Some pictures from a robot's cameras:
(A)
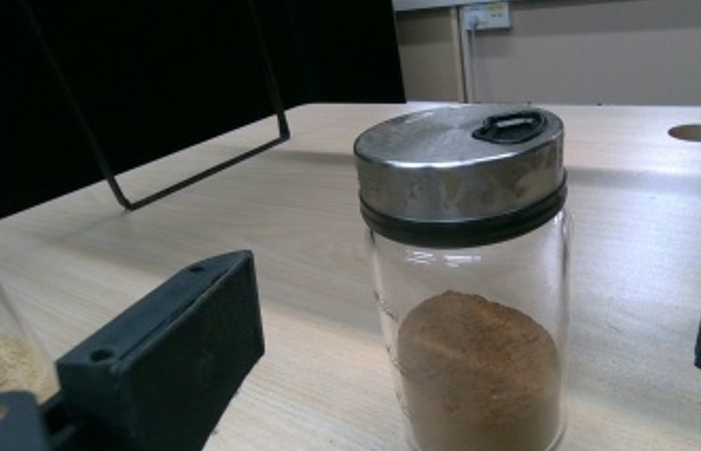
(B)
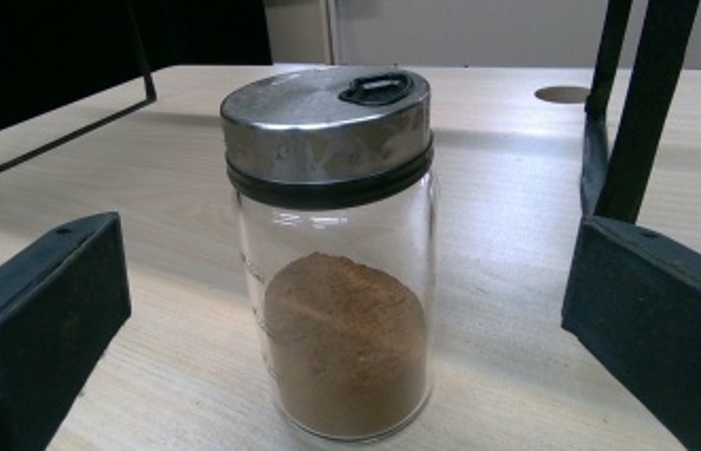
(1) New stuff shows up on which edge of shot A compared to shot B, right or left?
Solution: left
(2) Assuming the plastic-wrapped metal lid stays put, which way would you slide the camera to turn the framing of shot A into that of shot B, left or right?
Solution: right
